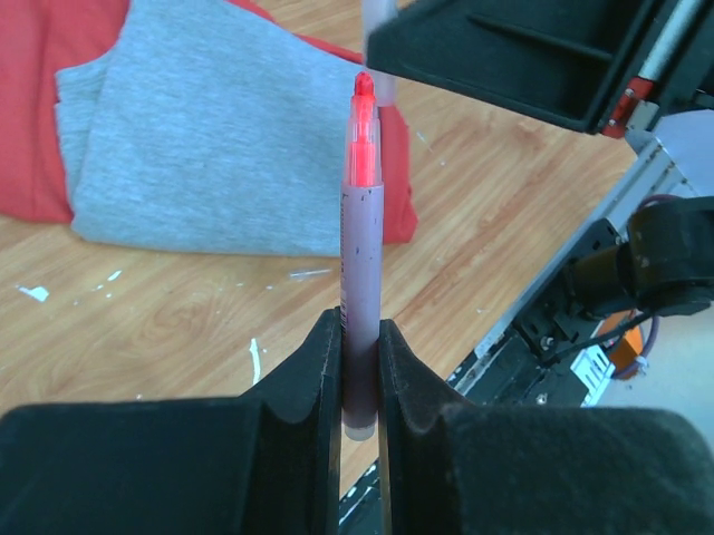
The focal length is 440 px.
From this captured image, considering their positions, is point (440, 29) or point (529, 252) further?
point (529, 252)

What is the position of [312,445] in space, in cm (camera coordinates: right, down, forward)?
(-0.8, 2.7, 6.9)

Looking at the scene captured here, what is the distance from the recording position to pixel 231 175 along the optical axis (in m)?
0.292

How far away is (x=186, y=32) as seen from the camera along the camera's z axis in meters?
0.301

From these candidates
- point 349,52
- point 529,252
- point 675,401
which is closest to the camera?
point 349,52

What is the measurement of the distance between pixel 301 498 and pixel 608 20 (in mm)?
165

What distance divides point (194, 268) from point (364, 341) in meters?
0.216

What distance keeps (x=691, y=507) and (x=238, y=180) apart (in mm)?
295

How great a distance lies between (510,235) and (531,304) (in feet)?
0.238

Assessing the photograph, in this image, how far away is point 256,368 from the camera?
0.298m

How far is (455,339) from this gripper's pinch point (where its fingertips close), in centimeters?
24.0

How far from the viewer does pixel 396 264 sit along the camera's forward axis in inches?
14.52

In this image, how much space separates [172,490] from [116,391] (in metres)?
0.273

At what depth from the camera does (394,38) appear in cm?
14.8

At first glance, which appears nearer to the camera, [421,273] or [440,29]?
[440,29]

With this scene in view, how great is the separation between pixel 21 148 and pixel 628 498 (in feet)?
1.057

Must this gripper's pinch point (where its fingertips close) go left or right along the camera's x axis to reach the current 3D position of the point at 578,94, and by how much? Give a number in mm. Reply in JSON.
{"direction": "right", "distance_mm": 76}

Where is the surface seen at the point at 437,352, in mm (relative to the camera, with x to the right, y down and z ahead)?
(61, 67, 362)

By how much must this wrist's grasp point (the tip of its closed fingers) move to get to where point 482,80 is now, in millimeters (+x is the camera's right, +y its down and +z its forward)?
(43, -86, 5)

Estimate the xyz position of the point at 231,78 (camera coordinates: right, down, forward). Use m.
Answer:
(-0.094, -0.137, 0.307)

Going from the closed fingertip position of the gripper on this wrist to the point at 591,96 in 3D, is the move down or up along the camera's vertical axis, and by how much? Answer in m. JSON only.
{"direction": "up", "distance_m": 0.077}

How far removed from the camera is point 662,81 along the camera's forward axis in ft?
0.456

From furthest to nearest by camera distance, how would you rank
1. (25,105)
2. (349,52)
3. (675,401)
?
(675,401)
(349,52)
(25,105)

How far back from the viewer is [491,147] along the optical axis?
1.503ft

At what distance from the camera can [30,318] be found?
0.253m

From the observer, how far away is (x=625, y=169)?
553 millimetres
